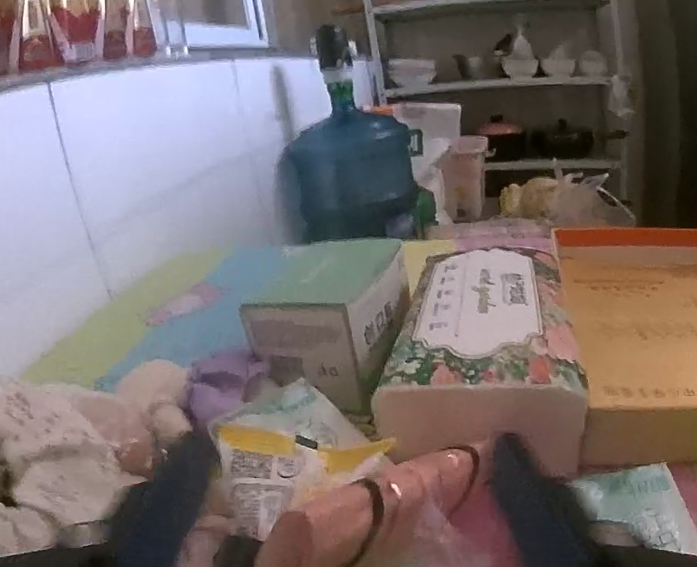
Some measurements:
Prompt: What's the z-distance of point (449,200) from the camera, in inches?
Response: Approx. 54.5 in

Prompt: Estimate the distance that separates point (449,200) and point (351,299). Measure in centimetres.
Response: Approx. 122.0 cm

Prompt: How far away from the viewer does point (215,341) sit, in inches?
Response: Approx. 14.0 in

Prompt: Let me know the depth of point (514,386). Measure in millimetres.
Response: Approx. 164 mm

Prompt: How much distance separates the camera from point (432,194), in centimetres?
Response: Approx. 130.4 cm

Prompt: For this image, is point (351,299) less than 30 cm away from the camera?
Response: Yes

